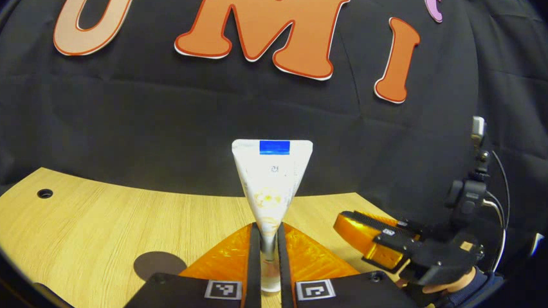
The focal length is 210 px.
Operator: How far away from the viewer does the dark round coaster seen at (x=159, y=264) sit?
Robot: around 30.0 centimetres
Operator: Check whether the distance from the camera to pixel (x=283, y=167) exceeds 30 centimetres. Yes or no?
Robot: no
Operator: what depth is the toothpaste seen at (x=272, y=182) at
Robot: around 12.9 centimetres
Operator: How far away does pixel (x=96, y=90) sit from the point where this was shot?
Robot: around 34.0 centimetres
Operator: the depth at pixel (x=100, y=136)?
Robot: around 39.7 centimetres
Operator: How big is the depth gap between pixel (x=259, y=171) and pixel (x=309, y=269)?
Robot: around 4.7 centimetres
